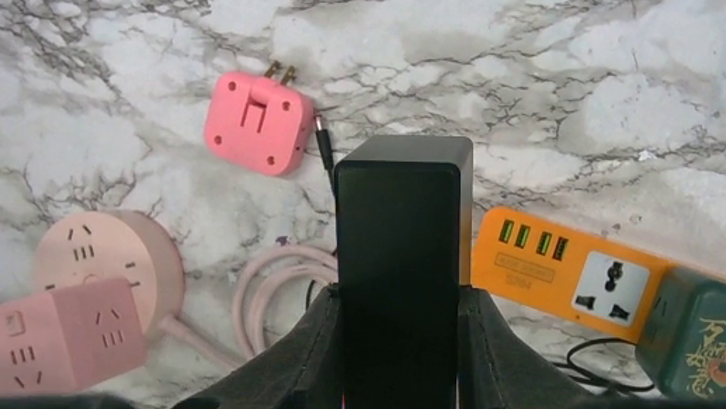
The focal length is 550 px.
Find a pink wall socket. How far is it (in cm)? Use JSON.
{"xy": [90, 246], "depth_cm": 36.6}
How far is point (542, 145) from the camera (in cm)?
33.5
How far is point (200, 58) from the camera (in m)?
0.377
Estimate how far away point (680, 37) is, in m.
0.318
